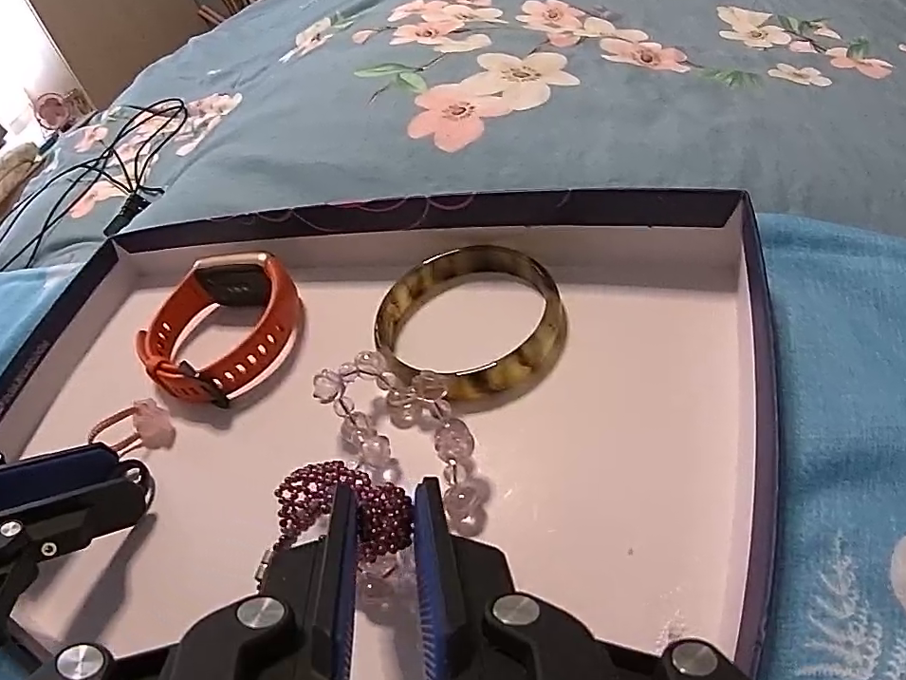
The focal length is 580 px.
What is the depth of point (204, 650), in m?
0.067
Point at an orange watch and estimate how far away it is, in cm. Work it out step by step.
Location: (241, 281)
Opposite edges: (169, 393), (278, 260)
Size in the image = sqrt((278 - 169)^2 + (393 - 260)^2) = 172 px
True size ≈ 6.5 cm
Depth = focal length * true size / size in the image = 580 * 6.5 / 172 = 21.9 cm
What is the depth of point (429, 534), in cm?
10.1
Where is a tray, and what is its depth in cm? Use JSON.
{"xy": [631, 474], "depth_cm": 13.7}
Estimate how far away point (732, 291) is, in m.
0.158
